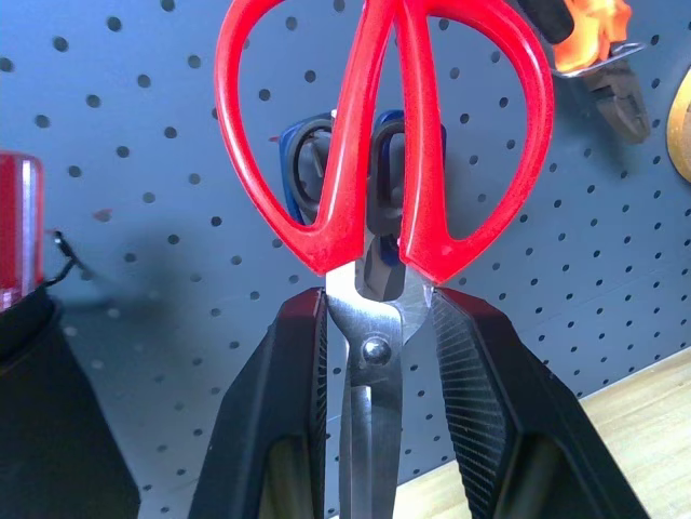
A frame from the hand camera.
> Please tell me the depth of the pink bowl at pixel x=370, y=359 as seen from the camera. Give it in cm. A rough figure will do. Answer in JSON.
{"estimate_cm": null}
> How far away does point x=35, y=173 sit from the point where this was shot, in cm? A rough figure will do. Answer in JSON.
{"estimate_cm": 15}
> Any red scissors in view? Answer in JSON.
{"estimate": true}
